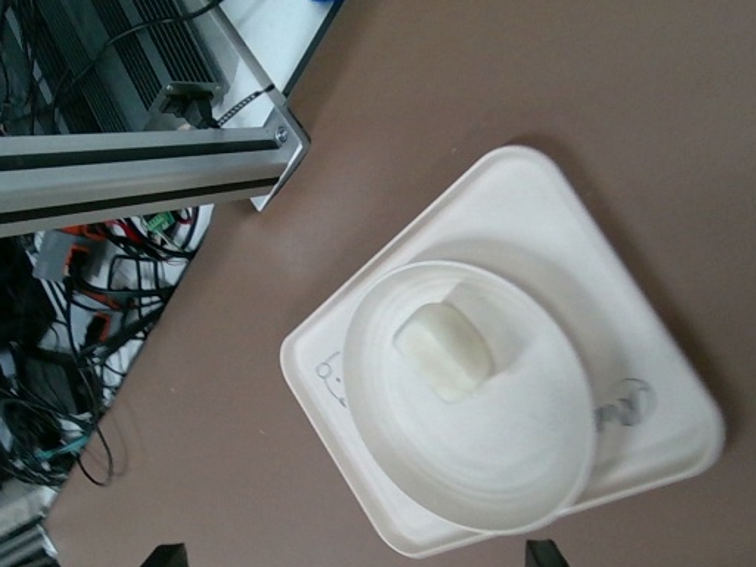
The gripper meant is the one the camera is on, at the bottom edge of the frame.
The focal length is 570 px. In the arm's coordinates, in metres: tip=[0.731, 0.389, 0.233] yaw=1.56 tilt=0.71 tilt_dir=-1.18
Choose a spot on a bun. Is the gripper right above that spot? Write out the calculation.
Bun: at (442, 352)
Going straight down, the gripper lands at: (617, 330)
Error right in the picture ≈ -0.106 m
Error up in the picture ≈ -0.033 m
Picture right, in the arm's axes = (cos(yaw), sin(yaw)) = (cos(1.56), sin(1.56)) = (0.011, 1.000)
Picture up, in the arm's axes = (-sin(yaw), cos(yaw)) = (-1.000, 0.011)
Move = error right × picture right + error up × picture up = -0.106 × (0.011, 1.000) + (-0.033) × (-1.000, 0.011) = (0.032, -0.106) m
Goal = tip + move = (0.731, 0.389) + (0.032, -0.106) = (0.763, 0.283) m
Distance to move = √(0.032² + (-0.106)²) = 0.111 m
Lined up (within 0.02 m)? 0.111 ≥ 0.02, so no
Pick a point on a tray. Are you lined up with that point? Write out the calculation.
Tray: at (641, 371)
Going straight down, the gripper lands at: (617, 330)
Error right in the picture ≈ 0.017 m
Error up in the picture ≈ -0.022 m
Picture right, in the arm's axes = (cos(yaw), sin(yaw)) = (cos(1.56), sin(1.56)) = (0.011, 1.000)
Picture up, in the arm's axes = (-sin(yaw), cos(yaw)) = (-1.000, 0.011)
Move = error right × picture right + error up × picture up = 0.017 × (0.011, 1.000) + (-0.022) × (-1.000, 0.011) = (0.022, 0.017) m
Goal = tip + move = (0.731, 0.389) + (0.022, 0.017) = (0.753, 0.406) m
Distance to move = √(0.022² + 0.017²) = 0.028 m
Lined up (within 0.02 m)? 0.028 ≥ 0.02, so no
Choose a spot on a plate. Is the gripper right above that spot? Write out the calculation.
Plate: at (512, 461)
Going straight down, the gripper lands at: (617, 330)
Error right in the picture ≈ -0.058 m
Error up in the picture ≈ -0.110 m
Picture right, in the arm's axes = (cos(yaw), sin(yaw)) = (cos(1.56), sin(1.56)) = (0.011, 1.000)
Picture up, in the arm's axes = (-sin(yaw), cos(yaw)) = (-1.000, 0.011)
Move = error right × picture right + error up × picture up = -0.058 × (0.011, 1.000) + (-0.110) × (-1.000, 0.011) = (0.109, -0.059) m
Goal = tip + move = (0.731, 0.389) + (0.109, -0.059) = (0.840, 0.330) m
Distance to move = √(0.109² + (-0.059)²) = 0.124 m
Lined up (within 0.02 m)? 0.124 ≥ 0.02, so no
